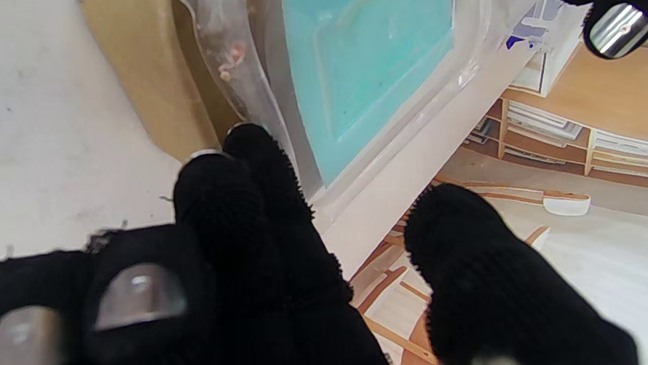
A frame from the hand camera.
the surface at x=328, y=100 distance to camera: 15.0 cm
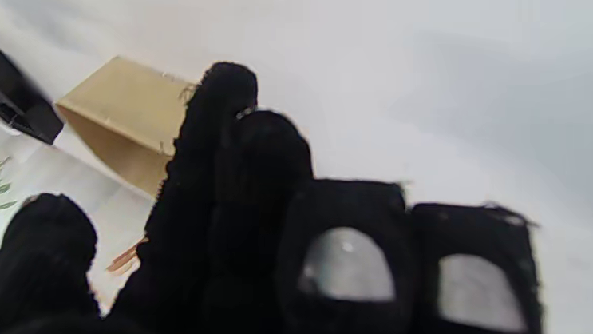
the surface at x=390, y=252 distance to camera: 6.5 cm
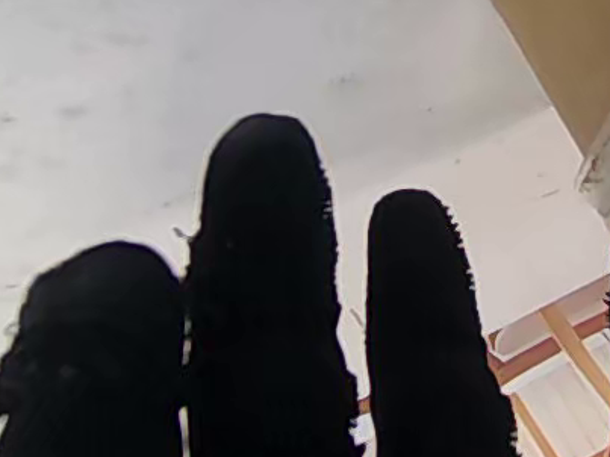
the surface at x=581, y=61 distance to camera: 14.5 cm
